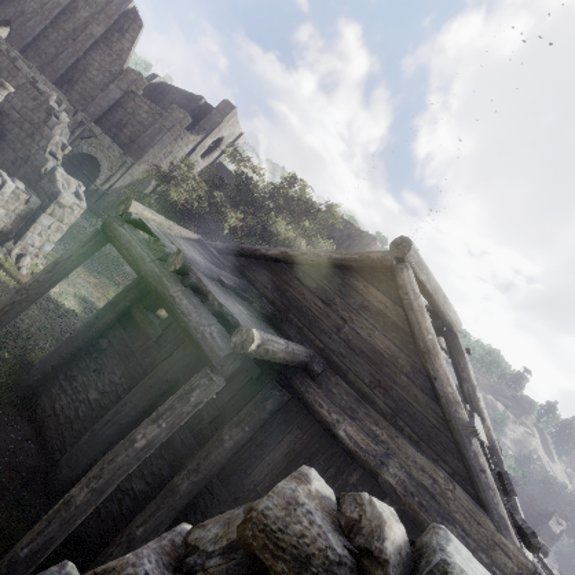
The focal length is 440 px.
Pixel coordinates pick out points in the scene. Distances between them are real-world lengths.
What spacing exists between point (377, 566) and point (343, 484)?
527 centimetres

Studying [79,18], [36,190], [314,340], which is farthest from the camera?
[79,18]

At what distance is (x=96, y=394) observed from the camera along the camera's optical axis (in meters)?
10.0

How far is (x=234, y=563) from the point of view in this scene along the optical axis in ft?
9.23

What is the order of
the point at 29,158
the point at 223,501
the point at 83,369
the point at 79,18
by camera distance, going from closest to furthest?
the point at 223,501, the point at 83,369, the point at 29,158, the point at 79,18

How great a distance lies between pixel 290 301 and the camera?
31.2 feet

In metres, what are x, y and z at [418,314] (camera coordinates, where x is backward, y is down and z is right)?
(-8.11, 0.45, 2.36)

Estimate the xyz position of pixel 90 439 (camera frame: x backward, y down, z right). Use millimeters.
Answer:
(-9157, 3107, -4088)

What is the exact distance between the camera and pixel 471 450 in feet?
23.5

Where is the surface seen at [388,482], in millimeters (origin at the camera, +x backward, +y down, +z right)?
(-7288, 3058, 1589)

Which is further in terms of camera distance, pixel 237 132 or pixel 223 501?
pixel 237 132

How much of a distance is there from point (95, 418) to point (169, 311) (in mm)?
3882

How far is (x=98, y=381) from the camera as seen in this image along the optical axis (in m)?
10.2

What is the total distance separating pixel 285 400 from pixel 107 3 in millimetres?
37939

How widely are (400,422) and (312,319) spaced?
2.56 metres

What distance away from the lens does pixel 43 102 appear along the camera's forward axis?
57.6 feet

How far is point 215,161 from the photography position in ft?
134

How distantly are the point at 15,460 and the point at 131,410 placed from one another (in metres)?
2.46

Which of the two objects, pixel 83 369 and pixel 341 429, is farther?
pixel 83 369

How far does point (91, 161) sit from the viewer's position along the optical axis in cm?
3031

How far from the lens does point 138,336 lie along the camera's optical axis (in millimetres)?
10353

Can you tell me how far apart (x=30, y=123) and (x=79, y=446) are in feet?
47.3
